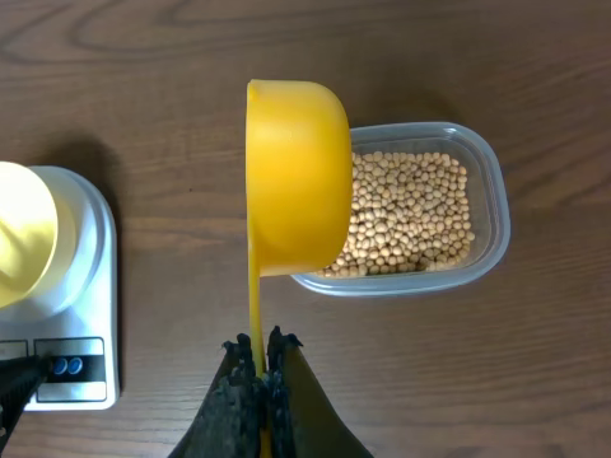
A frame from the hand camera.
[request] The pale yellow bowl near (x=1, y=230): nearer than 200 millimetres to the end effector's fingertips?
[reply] nope
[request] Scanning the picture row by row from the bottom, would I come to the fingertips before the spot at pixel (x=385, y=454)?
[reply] nope
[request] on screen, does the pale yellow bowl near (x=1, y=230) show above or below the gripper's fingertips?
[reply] above
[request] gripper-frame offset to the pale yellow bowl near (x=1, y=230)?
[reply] 22.4 centimetres to the left; 8.4 centimetres down; 25.8 centimetres forward
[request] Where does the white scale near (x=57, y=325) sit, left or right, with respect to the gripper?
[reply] left
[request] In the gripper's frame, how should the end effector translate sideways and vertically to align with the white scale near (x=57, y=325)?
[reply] 17.1 centimetres to the left; 15.8 centimetres down
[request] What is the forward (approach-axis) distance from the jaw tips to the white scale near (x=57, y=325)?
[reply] 22.0 centimetres
